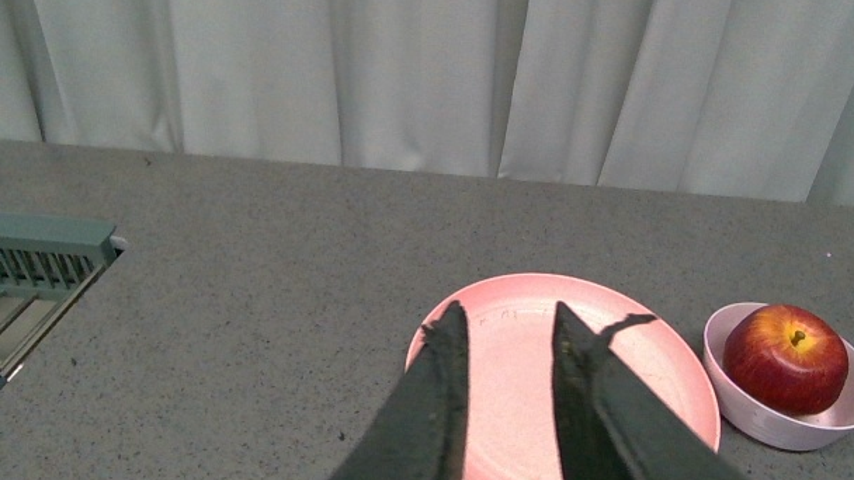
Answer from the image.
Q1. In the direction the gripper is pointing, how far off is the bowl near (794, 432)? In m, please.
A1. 0.179m

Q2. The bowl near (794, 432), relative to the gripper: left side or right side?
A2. right

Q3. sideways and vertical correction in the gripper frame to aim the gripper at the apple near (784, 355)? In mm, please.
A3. right 229mm, down 217mm

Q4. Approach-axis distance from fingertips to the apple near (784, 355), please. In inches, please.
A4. 8.4in

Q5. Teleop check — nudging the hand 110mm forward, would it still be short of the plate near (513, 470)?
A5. yep

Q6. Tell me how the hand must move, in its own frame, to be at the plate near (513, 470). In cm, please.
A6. right 3.4cm, down 27.1cm, forward 16.2cm

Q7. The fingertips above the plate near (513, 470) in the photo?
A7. yep

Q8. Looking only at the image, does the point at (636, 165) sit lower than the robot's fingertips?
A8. nope

